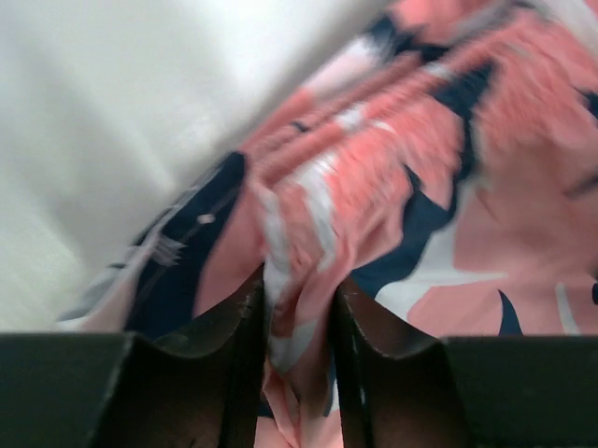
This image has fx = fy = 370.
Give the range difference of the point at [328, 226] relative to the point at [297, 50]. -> -4.0 centimetres
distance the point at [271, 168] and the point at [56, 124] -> 7.5 centimetres
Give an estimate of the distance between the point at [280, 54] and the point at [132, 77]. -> 6.0 centimetres
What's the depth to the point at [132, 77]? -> 13.1 centimetres
